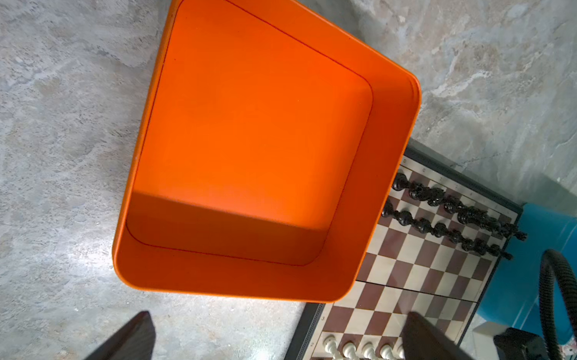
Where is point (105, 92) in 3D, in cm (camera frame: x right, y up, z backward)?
(-12.5, 5.6, -17.1)

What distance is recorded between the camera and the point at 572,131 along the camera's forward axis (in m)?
0.42

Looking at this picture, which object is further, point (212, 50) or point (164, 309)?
point (164, 309)

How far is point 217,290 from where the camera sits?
178 mm

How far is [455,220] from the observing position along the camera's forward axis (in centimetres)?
33.0

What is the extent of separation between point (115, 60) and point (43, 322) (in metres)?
0.19

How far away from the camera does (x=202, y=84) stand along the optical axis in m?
0.19

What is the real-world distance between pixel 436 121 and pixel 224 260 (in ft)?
0.88

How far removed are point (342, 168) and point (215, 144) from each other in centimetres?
12.4

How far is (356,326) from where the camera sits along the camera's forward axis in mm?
307

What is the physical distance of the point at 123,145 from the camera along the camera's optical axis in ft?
0.60

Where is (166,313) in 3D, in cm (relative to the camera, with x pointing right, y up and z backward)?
(-10.8, -11.0, -22.7)

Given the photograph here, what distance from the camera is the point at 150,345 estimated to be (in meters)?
0.09

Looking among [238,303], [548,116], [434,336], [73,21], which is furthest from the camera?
[548,116]

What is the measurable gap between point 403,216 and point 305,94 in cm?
16.0

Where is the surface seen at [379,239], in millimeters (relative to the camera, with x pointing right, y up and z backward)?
(98, -60, -287)

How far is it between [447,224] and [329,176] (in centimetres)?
17.7

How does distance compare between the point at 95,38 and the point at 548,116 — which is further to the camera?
the point at 548,116

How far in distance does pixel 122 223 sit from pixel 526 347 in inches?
13.63

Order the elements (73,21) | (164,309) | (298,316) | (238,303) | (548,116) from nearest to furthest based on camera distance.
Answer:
(73,21), (164,309), (238,303), (298,316), (548,116)

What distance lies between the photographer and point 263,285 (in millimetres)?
207

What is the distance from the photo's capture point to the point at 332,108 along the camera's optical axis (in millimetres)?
240

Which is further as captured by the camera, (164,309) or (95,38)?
(164,309)
